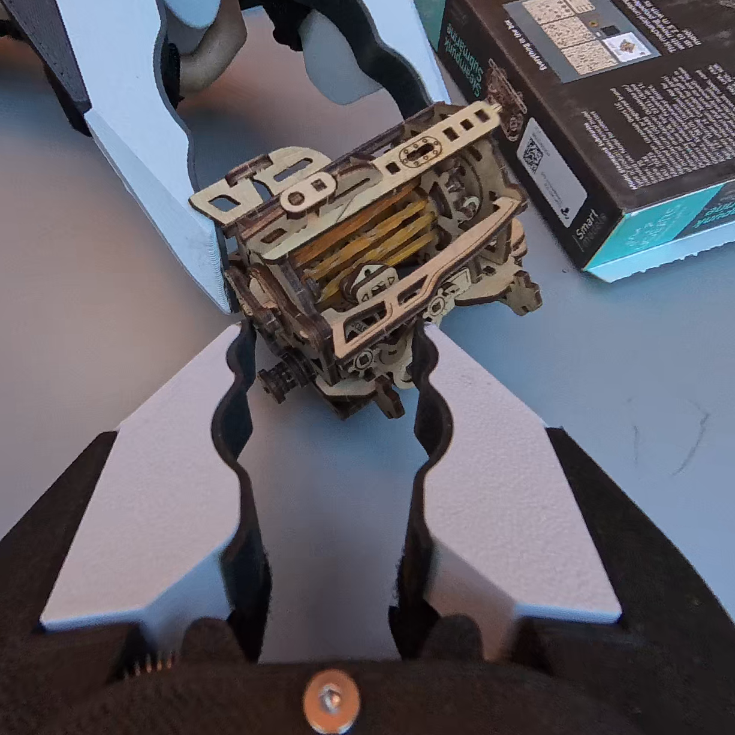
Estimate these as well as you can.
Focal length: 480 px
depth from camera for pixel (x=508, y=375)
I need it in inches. The camera is 8 inches from pixel (x=508, y=375).
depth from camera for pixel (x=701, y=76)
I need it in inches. The camera is 8 inches from pixel (x=701, y=76).
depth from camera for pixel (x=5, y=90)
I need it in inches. The camera is 9 inches from pixel (x=5, y=90).
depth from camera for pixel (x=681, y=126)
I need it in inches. The camera is 8 inches from pixel (x=681, y=126).
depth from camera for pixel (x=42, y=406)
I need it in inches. The camera is 7 inches from pixel (x=42, y=406).
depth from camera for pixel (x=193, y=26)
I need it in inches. The camera is 7 inches from pixel (x=193, y=26).
